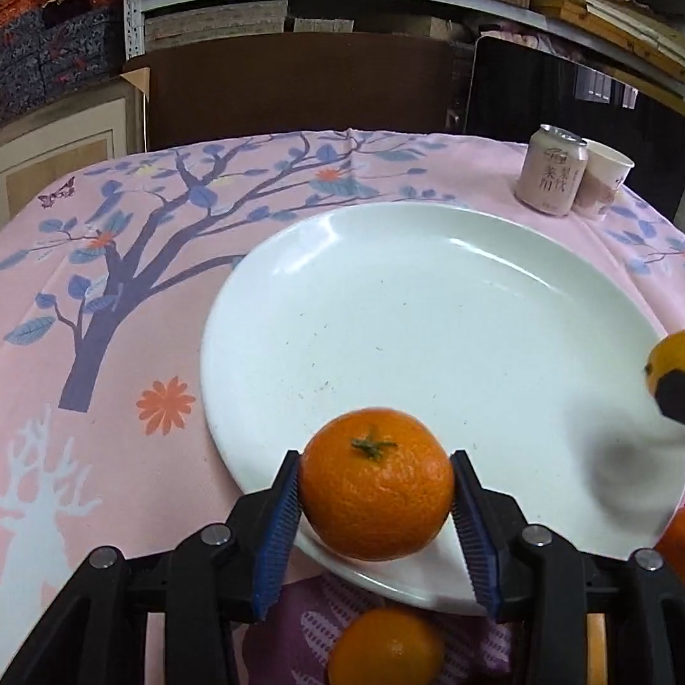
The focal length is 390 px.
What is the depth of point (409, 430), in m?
0.103
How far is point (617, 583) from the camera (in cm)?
6.3
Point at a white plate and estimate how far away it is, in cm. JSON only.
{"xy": [413, 329], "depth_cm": 21.6}
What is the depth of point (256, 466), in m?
0.128
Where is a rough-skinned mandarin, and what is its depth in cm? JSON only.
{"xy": [378, 484], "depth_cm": 9.2}
